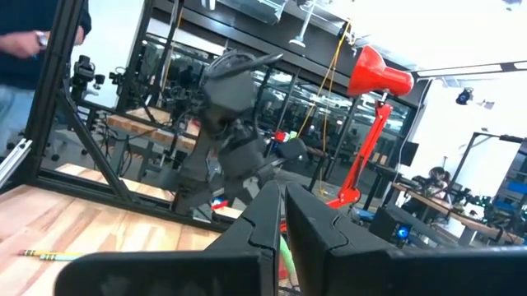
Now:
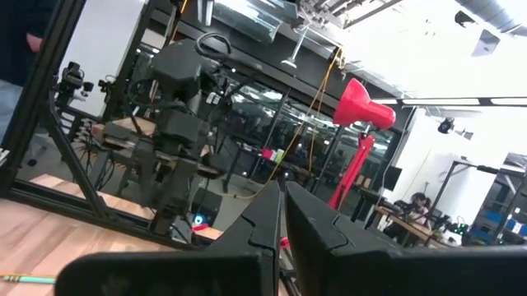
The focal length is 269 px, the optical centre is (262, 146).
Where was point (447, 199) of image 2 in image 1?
[467, 172]
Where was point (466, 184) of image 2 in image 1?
[487, 156]
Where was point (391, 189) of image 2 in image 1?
[408, 165]
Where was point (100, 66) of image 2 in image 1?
[110, 58]
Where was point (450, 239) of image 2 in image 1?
[472, 212]
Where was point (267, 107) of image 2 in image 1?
[277, 90]
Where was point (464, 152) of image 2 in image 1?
[484, 123]
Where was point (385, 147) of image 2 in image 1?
[401, 123]
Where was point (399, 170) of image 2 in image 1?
[416, 145]
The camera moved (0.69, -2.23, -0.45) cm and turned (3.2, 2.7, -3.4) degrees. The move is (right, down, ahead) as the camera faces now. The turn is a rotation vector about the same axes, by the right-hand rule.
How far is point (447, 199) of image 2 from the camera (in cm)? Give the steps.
In image 1: (467, 172)
Lens distortion: small
Corrected for the turn = (467, 172) rotated by (-3.2, -2.7, 3.4) degrees = (447, 198)
Parallax in y = 198 − 199 = -1 px, too small to triangulate
Estimated depth ≈ 362.7 cm
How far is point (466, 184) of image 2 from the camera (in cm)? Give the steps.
In image 1: (487, 156)
Lens distortion: small
Corrected for the turn = (487, 156) rotated by (-3.2, -2.7, 3.4) degrees = (466, 183)
Parallax in y = 183 − 184 = -1 px, too small to triangulate
Estimated depth ≈ 358.2 cm
